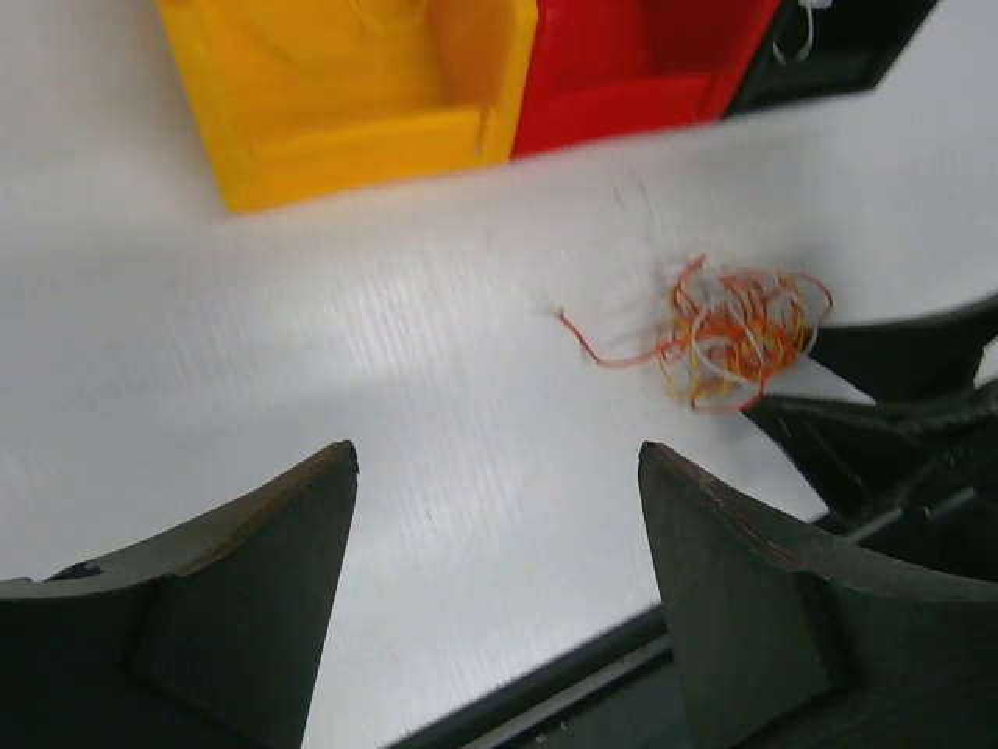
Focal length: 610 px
Which thirds line could the yellow bin near (320, 97) reach without crossing the centre of the frame: left or right? Answer in JSON. Answer: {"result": "left"}
To slide the yellow bin near (320, 97) away from the centre of the photo, which side of it should you push on, right or left? Answer in JSON. Answer: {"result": "right"}
